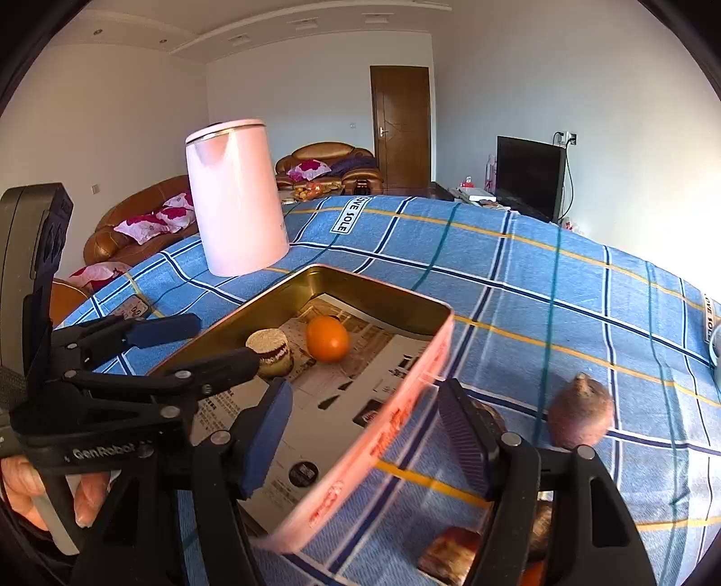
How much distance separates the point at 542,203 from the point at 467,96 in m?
1.927

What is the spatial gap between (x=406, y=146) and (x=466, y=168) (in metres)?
1.457

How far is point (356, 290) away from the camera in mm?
255

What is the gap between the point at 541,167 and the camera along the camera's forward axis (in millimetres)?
1185

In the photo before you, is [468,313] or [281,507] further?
[468,313]

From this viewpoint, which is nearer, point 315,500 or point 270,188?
point 315,500

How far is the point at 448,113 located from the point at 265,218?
12.306 feet

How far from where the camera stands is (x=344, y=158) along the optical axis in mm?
3335

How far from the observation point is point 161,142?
2351 millimetres

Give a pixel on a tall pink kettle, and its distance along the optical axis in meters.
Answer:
[237, 199], 0.313 meters

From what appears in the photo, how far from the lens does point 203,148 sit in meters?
0.258

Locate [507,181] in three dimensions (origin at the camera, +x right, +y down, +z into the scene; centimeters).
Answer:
(102.3, -91.4, 162.5)

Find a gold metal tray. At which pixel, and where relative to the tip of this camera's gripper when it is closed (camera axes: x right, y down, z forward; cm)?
(419, 379), offset (3.3, 0.6, 3.5)

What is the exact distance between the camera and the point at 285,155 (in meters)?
3.621

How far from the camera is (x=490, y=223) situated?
0.335 m

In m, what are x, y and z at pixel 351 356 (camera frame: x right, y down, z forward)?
(-0.010, 0.038, 0.226)

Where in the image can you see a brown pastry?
(451, 555)

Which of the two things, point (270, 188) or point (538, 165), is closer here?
point (270, 188)

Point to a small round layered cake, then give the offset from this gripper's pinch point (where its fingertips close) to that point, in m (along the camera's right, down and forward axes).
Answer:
(271, 352), offset (-0.069, -0.006, 0.065)

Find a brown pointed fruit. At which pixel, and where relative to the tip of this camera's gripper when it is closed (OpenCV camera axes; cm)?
(580, 417), offset (12.9, 2.8, -1.0)

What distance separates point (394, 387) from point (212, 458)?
0.485ft

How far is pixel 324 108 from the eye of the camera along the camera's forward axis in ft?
10.701
